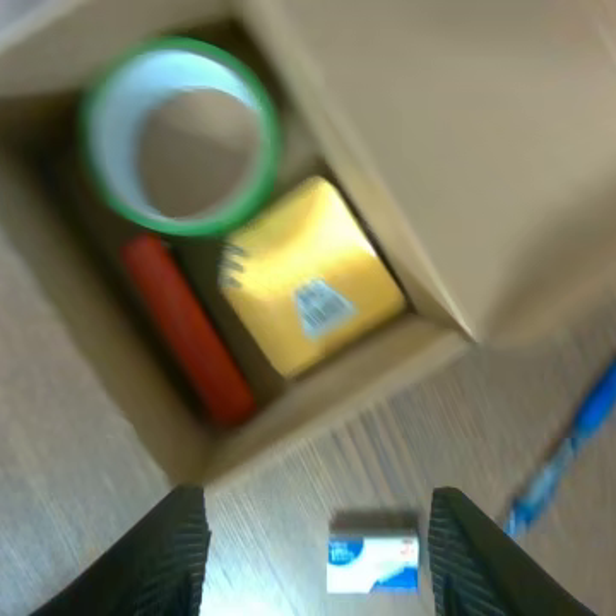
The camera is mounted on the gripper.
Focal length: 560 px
### Going to the tape roll located at (175, 67) after the blue pen located at (611, 385), would the gripper head right or left?
(A) right
(B) left
(B)

### With y measured downward from the top of the image, whose center has the lower y number, the tape roll located at (175, 67) or the blue pen located at (611, 385)?
(A) the blue pen
(B) the tape roll
(B)

### Shove the blue pen located at (611, 385) away from the tape roll located at (175, 67): does it go right or left in this picture?
(A) right
(B) left
(A)

